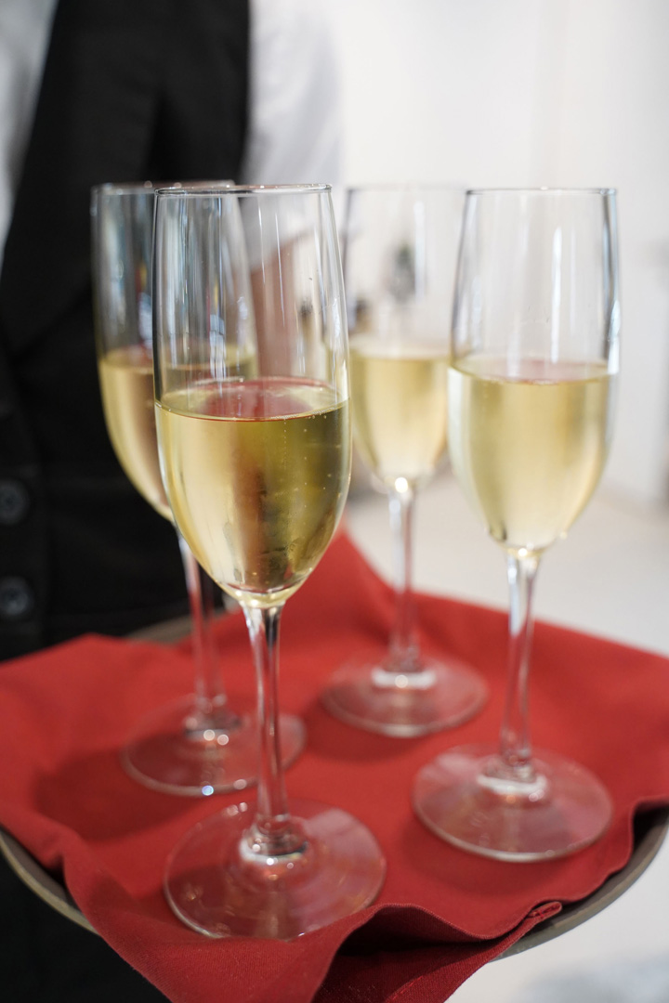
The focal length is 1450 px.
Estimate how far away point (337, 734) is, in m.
0.55
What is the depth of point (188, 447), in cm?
41.6
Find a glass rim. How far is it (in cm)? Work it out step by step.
Pixel: (240, 189)
Edges: (155, 191), (330, 188)
Apparent size = √((330 - 155)² + (191 - 188)²) = 175 px
Actual size ≈ 4.9 cm
Distance = focal length · actual size / apparent size = 1450 · 4.9 / 175 = 40.6 cm
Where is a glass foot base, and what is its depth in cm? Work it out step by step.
Pixel: (276, 880)
Edges: (163, 887), (384, 863)
Apparent size = √((384 - 163)² + (887 - 863)²) = 222 px
Actual size ≈ 7.1 cm
Distance = focal length · actual size / apparent size = 1450 · 7.1 / 222 = 46.4 cm
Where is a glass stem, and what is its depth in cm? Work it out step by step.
Pixel: (270, 768)
Edges: (263, 610), (275, 854)
Apparent size = √((275 - 263)² + (854 - 610)²) = 244 px
Actual size ≈ 8.0 cm
Distance = focal length · actual size / apparent size = 1450 · 8.0 / 244 = 47.5 cm
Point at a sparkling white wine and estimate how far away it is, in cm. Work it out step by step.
Pixel: (255, 478)
Edges: (246, 383), (268, 605)
Apparent size = √((268 - 246)² + (605 - 383)²) = 223 px
Actual size ≈ 6.4 cm
Distance = focal length · actual size / apparent size = 1450 · 6.4 / 223 = 41.6 cm
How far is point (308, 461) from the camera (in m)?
0.42
